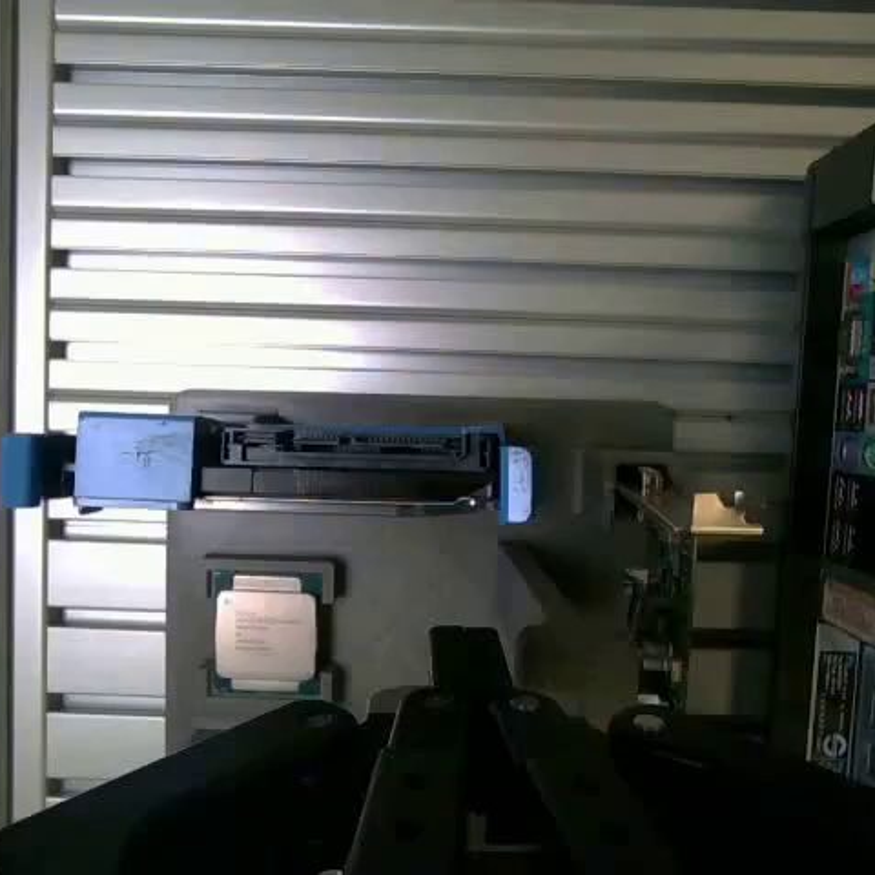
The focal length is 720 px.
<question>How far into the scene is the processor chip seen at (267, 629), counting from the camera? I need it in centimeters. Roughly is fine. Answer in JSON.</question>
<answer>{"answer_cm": 30}</answer>
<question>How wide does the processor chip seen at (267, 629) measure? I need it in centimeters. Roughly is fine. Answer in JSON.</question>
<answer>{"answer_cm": 4}</answer>
